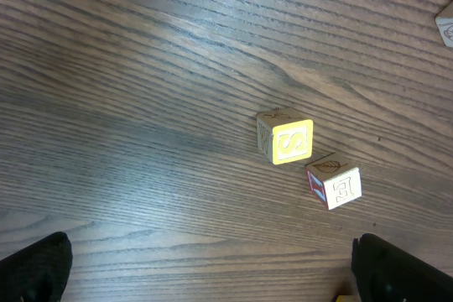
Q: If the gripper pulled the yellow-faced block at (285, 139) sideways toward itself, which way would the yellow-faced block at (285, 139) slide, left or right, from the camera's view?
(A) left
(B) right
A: (A)
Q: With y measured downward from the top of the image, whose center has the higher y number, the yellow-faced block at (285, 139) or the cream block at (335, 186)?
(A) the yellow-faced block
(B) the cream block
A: (B)
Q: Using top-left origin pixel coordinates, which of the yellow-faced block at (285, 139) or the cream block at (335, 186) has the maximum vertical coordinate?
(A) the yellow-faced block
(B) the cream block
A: (B)
